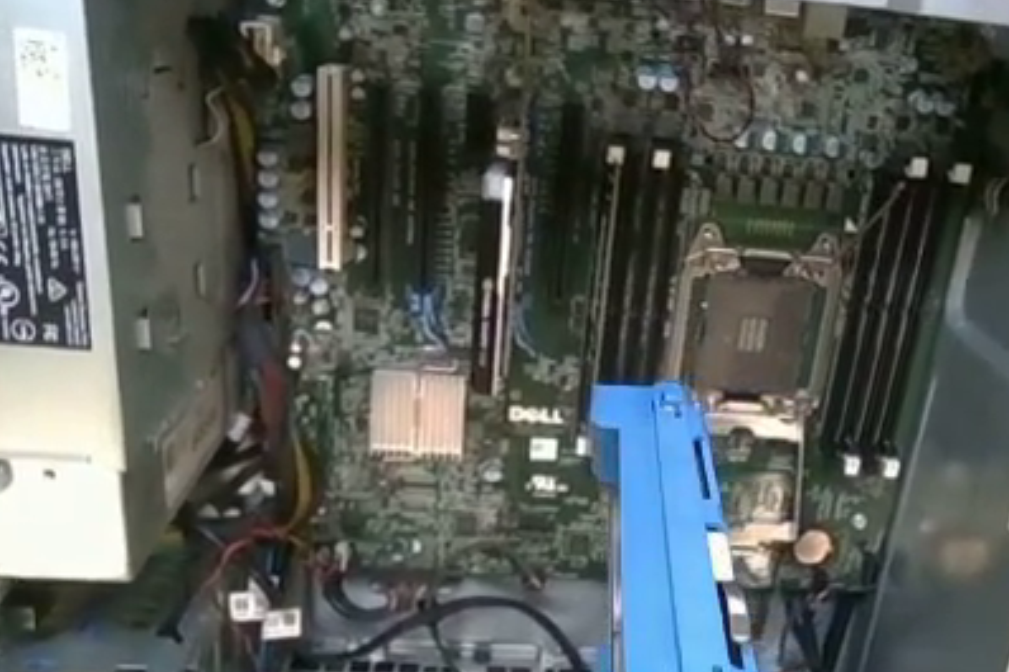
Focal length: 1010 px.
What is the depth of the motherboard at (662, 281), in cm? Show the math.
Real span ≈ 30.1 cm
Edge pixels: (283, 269), (927, 290)
Apparent span = √((927 - 283)² + (290 - 269)²) = 644 px
Depth = focal length · real span / apparent span = 1010 · 30.1 / 644 = 47.2 cm
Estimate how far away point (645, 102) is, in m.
0.44
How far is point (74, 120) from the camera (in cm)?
28.7
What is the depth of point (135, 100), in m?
0.32
